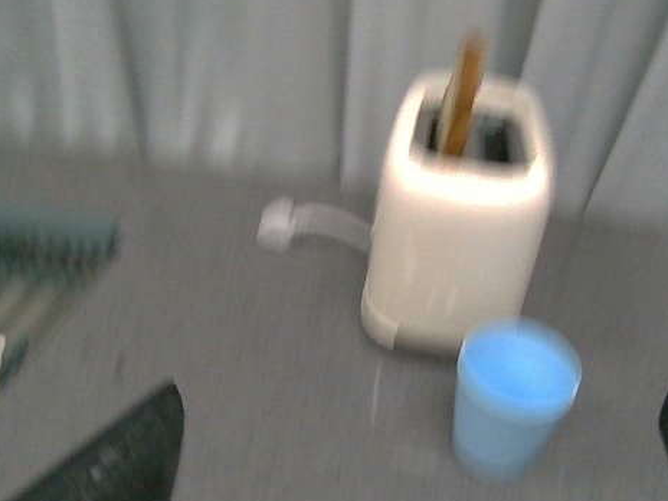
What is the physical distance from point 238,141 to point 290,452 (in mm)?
469

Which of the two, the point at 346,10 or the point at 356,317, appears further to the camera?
the point at 346,10

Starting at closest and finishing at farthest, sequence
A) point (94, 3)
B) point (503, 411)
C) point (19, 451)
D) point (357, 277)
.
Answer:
point (503, 411) → point (19, 451) → point (357, 277) → point (94, 3)

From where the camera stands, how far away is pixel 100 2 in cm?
67.7

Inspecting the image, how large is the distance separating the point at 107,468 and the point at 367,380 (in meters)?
0.389

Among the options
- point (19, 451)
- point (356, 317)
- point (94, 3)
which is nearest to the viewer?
point (19, 451)

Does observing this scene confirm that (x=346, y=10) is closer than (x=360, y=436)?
No

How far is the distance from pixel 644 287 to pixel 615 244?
76 mm

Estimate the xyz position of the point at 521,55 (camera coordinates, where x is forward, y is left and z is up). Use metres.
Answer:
(0.631, -0.206, 0.213)

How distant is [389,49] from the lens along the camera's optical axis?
644 millimetres

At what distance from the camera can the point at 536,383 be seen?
1.297 feet

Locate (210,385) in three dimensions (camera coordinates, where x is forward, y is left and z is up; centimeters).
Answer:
(44.5, 9.5, -10.5)

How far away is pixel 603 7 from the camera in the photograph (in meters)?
0.573

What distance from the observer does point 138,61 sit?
72.9cm

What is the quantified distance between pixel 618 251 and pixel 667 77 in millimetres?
185

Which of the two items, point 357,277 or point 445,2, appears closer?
point 357,277

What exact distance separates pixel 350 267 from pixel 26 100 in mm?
519

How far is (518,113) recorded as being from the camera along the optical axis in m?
0.493

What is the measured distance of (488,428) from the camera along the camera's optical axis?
0.357m

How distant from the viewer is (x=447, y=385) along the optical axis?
0.454 meters

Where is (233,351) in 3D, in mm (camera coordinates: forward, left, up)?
(474, 82, -84)

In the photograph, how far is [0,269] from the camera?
62.7 cm

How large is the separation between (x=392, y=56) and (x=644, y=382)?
421 mm
